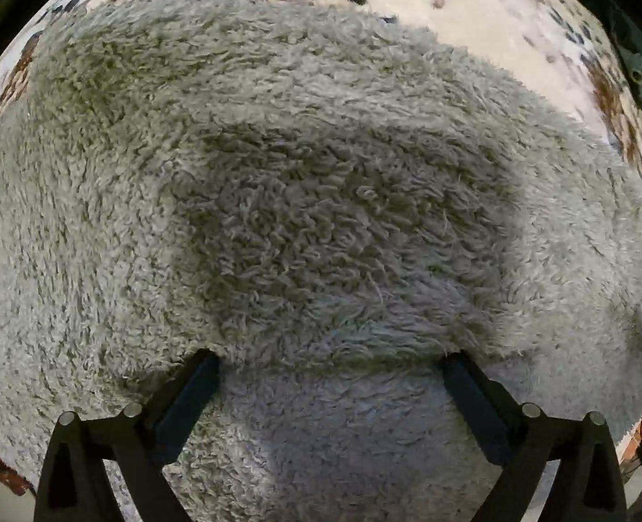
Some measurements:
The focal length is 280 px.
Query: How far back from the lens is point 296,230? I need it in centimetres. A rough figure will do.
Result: 9 centimetres
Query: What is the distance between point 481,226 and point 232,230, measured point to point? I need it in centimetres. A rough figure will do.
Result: 9 centimetres
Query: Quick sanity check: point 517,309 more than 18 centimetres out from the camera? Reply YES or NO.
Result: NO
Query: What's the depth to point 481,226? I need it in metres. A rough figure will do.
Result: 0.09 metres
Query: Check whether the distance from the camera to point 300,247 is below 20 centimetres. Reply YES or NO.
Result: YES
